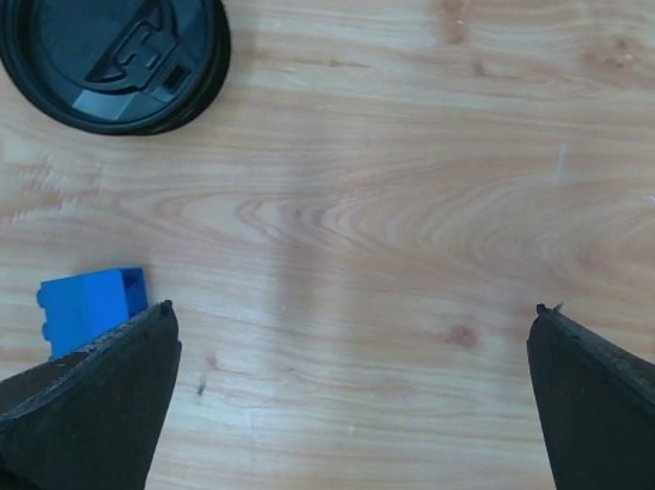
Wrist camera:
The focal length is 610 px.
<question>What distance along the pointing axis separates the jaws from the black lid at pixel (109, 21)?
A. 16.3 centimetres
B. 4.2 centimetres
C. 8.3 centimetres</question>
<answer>A</answer>
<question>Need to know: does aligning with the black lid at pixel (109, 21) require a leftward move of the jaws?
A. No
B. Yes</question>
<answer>B</answer>
